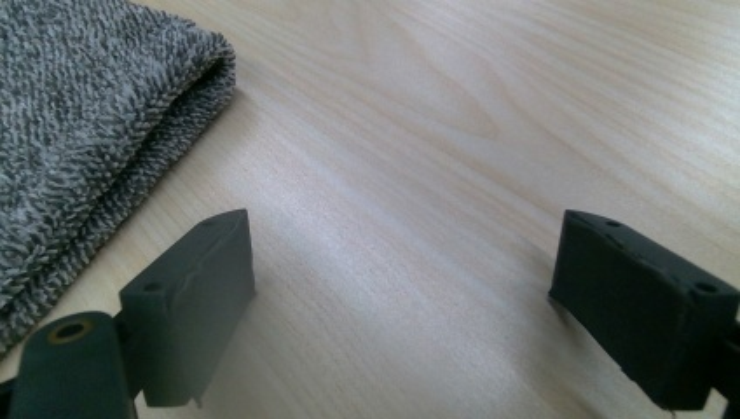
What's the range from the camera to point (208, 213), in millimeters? 113
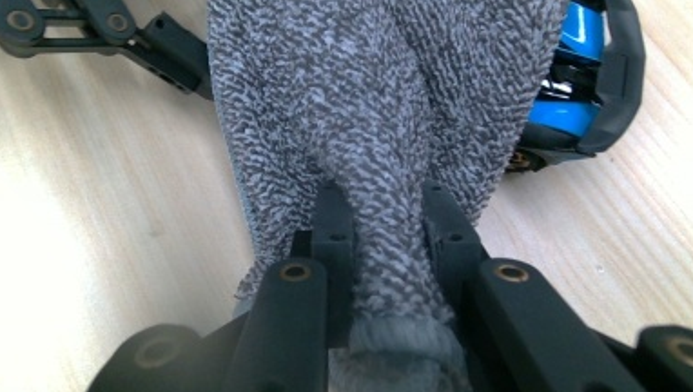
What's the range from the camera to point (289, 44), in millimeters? 110
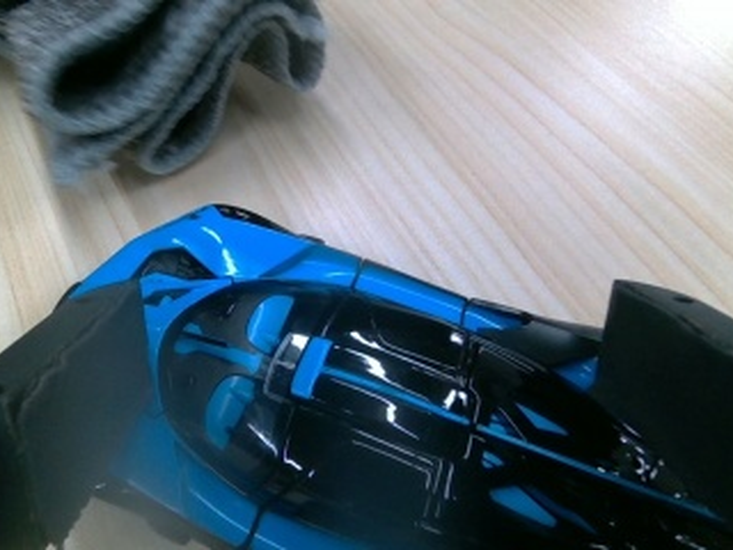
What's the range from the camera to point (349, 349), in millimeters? 96
